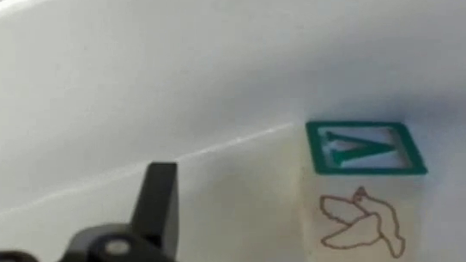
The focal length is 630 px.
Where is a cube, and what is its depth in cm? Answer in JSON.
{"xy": [364, 171], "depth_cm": 15.9}
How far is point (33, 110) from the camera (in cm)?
18.5
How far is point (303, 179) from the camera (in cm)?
17.1
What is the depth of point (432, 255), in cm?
20.7
